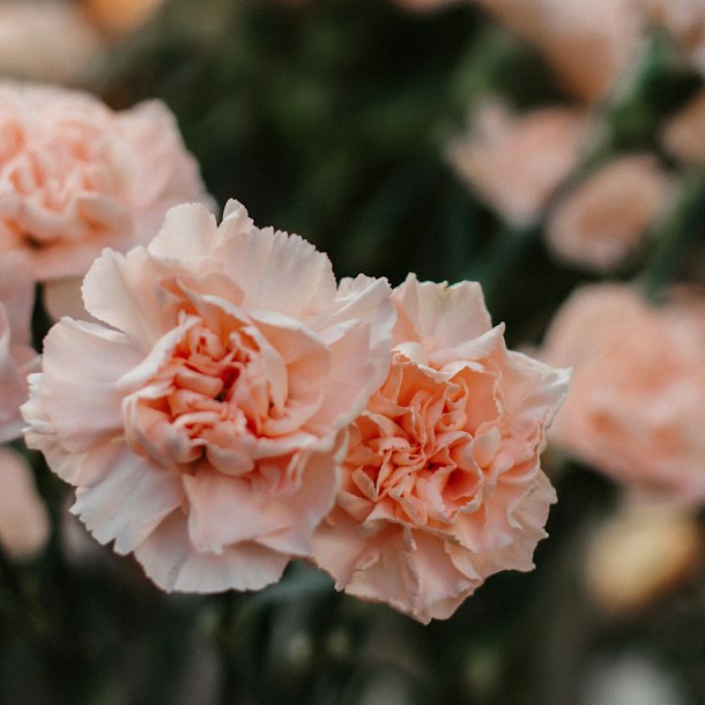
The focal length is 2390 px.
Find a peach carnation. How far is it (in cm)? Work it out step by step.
Position in the image: (208, 396)
Edge pixels: (142, 566), (277, 234)
Size in pixels = √((277 − 142)² + (566 − 234)²) = 358 px
Real size ≈ 6.6 cm
Distance from the camera = focal length × real size ÷ size in pixels = 2390 × 6.6 ÷ 358 = 44.1 cm
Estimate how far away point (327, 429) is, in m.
0.435
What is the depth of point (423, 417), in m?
0.440
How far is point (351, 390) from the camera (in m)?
0.436
